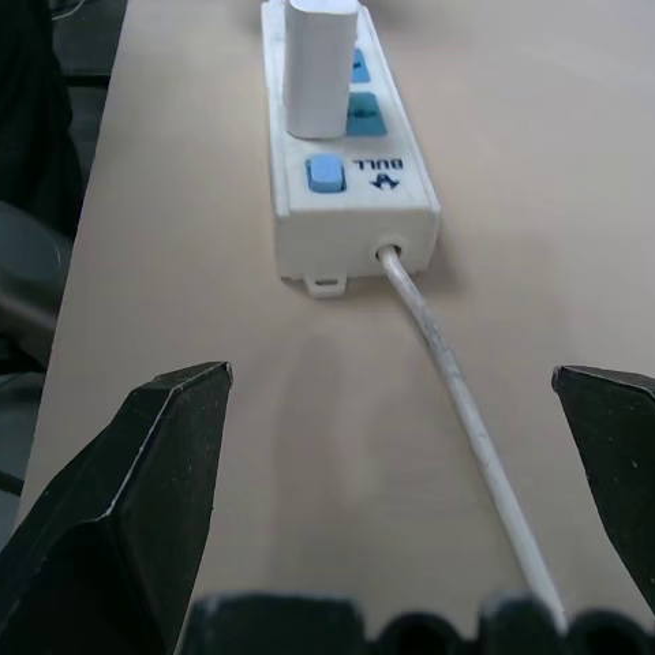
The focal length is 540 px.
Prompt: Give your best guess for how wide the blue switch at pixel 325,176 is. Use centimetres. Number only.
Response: 1.2

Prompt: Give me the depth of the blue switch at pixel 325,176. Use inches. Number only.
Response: 7.2

